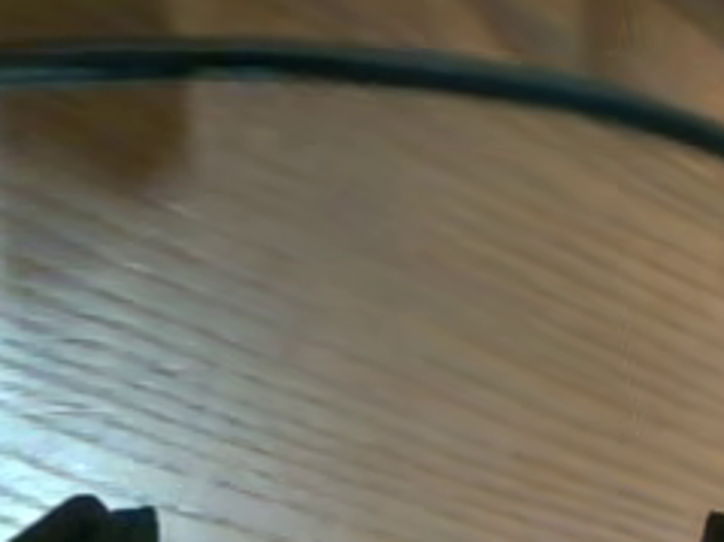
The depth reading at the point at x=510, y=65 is 13.4 cm.
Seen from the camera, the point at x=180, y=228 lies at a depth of 13.1 cm.
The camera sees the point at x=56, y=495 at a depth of 13.9 cm.
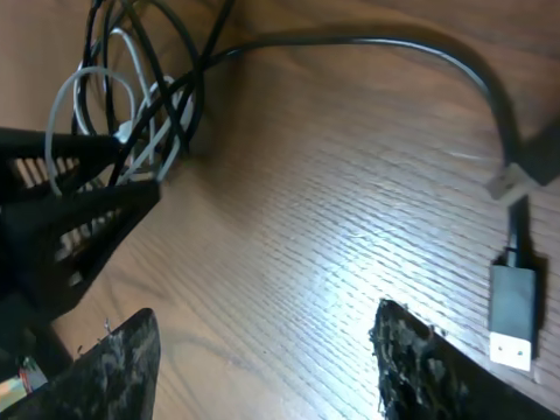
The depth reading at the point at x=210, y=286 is 25.0 cm.
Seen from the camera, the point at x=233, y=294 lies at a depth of 23.7 cm.
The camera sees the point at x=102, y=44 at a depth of 27.4 cm.
